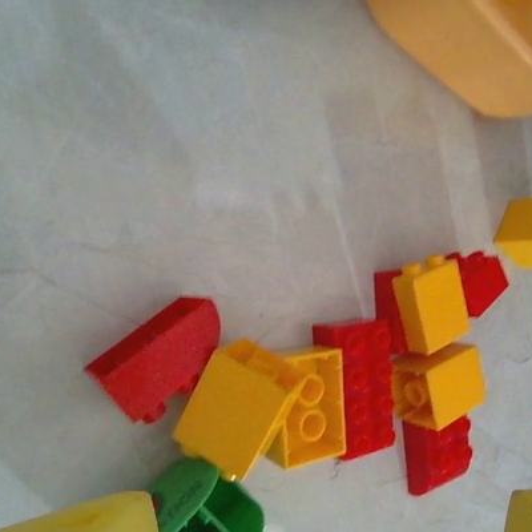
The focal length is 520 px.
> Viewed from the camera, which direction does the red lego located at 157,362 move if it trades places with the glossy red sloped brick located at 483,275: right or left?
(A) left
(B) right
(B) right
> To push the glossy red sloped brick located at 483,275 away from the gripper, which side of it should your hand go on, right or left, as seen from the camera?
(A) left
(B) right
(A) left
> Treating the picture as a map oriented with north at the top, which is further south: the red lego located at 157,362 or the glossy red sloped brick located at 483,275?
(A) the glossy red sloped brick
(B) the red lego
(B) the red lego
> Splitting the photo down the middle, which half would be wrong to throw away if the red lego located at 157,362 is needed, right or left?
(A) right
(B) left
(B) left
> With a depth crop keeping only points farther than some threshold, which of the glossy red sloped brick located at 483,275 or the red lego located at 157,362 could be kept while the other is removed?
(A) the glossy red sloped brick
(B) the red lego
(A) the glossy red sloped brick
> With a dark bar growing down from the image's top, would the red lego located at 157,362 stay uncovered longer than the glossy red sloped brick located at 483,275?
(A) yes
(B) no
(A) yes
